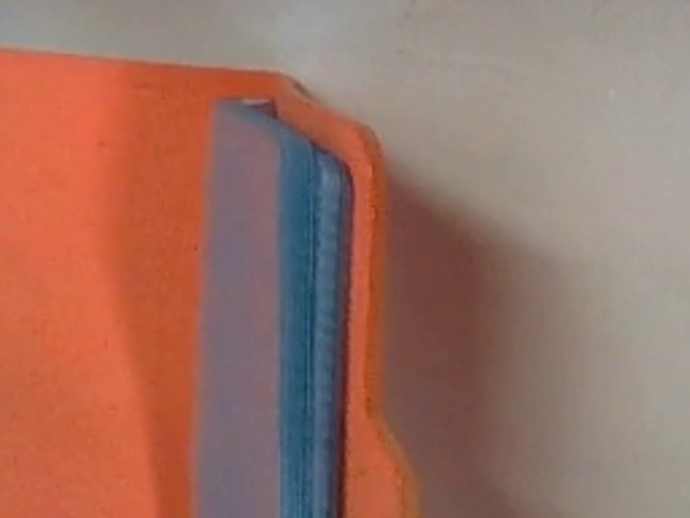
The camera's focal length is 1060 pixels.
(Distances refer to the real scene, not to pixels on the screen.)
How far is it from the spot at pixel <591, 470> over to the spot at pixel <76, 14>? Approximately 163mm.
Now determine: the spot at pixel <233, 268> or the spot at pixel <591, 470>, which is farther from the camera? The more distant is the spot at pixel <233, 268>.
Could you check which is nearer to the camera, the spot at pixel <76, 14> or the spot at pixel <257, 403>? Going with the spot at pixel <257, 403>.
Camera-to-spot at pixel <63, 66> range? Depth: 189mm.
